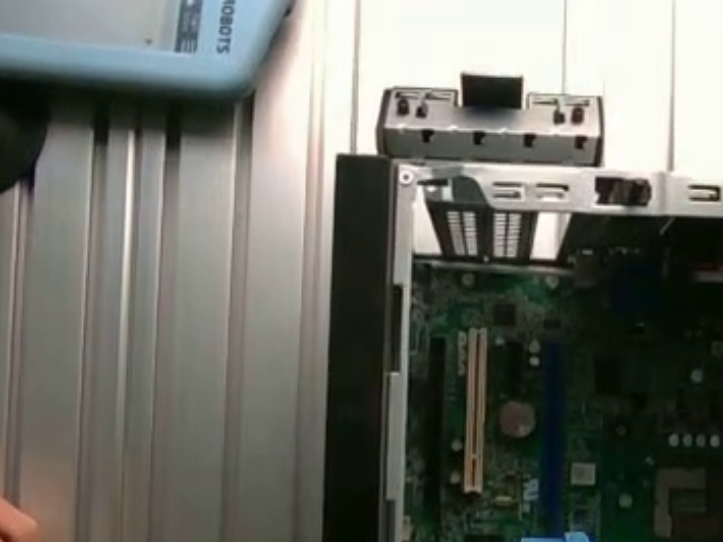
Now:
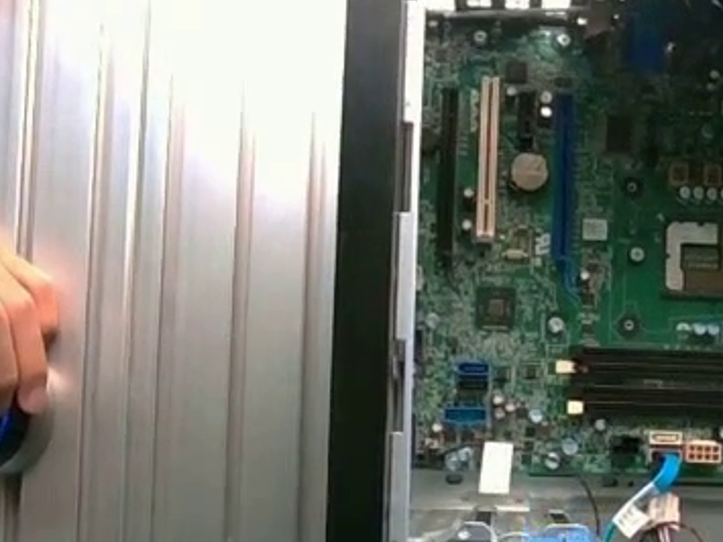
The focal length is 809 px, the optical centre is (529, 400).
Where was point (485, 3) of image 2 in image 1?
[472, 251]
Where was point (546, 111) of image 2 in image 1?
[534, 360]
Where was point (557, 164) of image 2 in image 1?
[545, 409]
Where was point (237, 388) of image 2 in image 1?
out of view
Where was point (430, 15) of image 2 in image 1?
[417, 258]
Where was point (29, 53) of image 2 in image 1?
[15, 287]
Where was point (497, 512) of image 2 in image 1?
out of view
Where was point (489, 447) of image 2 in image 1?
out of view
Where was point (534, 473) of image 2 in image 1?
out of view
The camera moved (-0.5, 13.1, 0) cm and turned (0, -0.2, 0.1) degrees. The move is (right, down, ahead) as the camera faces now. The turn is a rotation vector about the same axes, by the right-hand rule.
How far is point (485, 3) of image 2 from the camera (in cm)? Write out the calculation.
In image 1: (472, 251)
Lens distortion: small
With the camera's turn undone = (472, 251) rotated by (0, 0.2, -0.1) degrees = (475, 251)
Disparity in y = 251 - 3 = 248 px
Pixels from centre = 251 - 400 = -149 px
Depth = (focal length * move down - pixels from centre * move ahead) / disparity = (809 * 13.1 - (-149) * 0) / 248 = (10597.9 - 0) / 248 = 10597.9 / 248 = 42.7 cm
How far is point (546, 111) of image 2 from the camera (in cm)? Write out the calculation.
In image 1: (534, 360)
Lens distortion: small
With the camera's turn undone = (534, 360) rotated by (0, 0.2, -0.1) degrees = (537, 360)
Disparity in y = 360 - 111 = 249 px
Pixels from centre = 360 - 400 = -40 px
Depth = (focal length * move down - pixels from centre * move ahead) / disparity = (809 * 13.1 - (-40) * 0) / 249 = (10597.9 - 0) / 249 = 10597.9 / 249 = 42.6 cm
